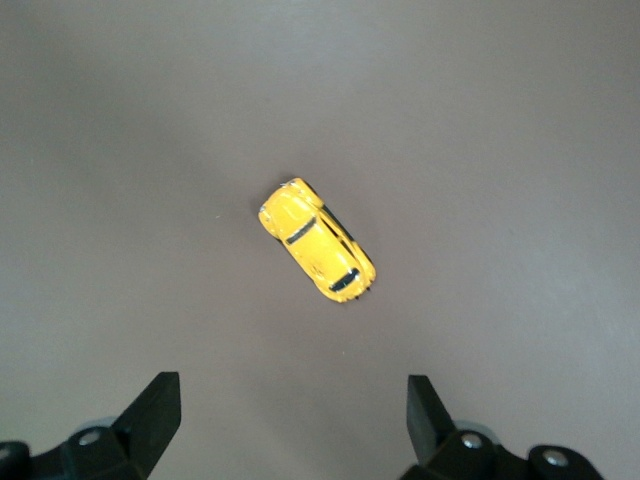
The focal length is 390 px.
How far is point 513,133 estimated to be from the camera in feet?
0.953

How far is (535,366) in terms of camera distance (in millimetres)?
318

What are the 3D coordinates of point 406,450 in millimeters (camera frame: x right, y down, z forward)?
(74, 185, 340)

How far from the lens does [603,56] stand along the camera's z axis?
0.277 meters

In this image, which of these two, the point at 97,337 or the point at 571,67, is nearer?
the point at 571,67

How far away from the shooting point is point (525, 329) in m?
0.314

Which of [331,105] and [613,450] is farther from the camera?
[613,450]

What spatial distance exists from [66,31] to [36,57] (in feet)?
0.111

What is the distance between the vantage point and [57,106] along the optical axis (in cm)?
31.7

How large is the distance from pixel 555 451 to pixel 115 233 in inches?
13.33

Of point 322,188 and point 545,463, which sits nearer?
point 545,463

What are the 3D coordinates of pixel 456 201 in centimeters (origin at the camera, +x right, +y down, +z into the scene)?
(10.5, -3.1, 30.3)

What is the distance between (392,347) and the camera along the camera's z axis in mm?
327

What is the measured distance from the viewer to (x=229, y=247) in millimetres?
325

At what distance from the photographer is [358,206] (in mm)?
310

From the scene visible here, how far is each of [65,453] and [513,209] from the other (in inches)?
12.00

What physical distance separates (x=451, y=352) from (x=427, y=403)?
8.52 inches

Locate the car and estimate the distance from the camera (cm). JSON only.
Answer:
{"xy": [316, 243], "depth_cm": 28.2}
